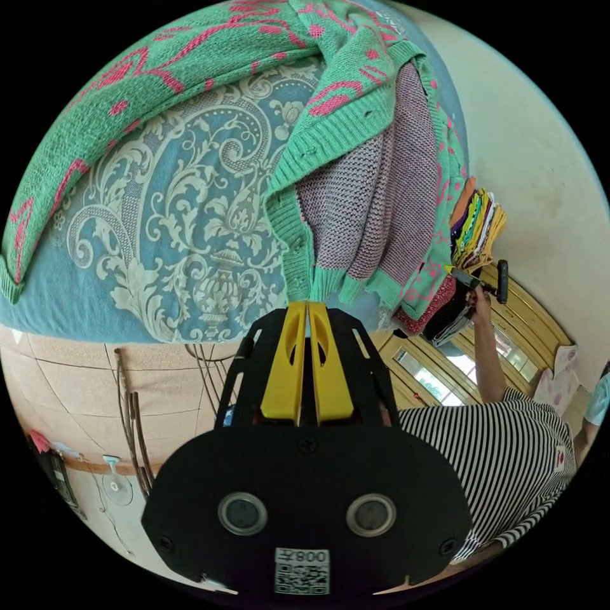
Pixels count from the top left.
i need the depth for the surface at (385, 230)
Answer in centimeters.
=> 30.2 cm.
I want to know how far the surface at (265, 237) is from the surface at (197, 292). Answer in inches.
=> 5.3 in.
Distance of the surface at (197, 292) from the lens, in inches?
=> 9.5 in.
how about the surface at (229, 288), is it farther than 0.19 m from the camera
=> Yes.
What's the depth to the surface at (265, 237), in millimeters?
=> 264 mm.
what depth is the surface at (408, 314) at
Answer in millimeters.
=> 785 mm.
